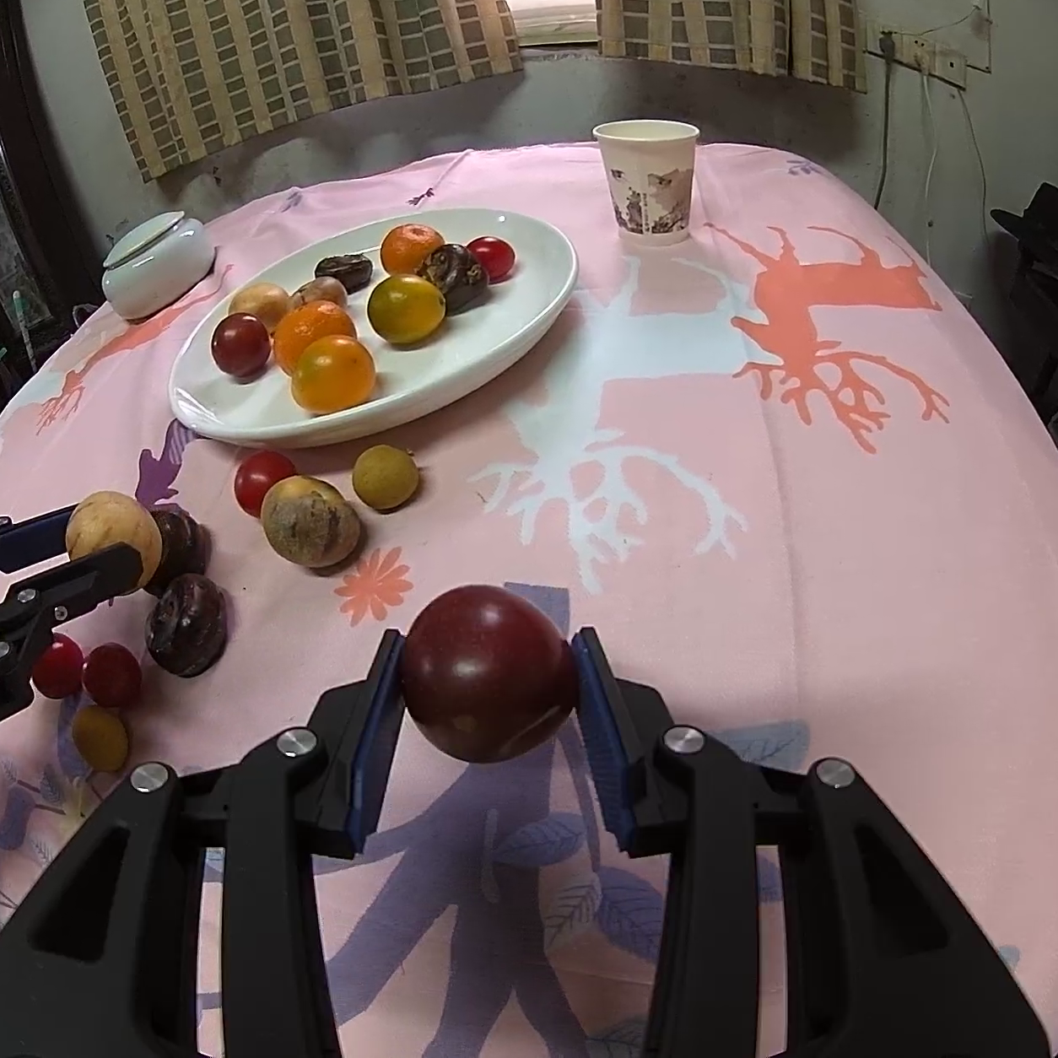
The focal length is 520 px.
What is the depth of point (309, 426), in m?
0.20
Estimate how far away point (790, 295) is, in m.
0.24
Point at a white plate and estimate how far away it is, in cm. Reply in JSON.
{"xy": [530, 298], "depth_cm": 28.1}
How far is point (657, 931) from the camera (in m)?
0.10
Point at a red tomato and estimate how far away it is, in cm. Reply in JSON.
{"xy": [262, 469], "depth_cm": 20.8}
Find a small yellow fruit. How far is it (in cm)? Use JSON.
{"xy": [384, 477], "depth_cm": 20.1}
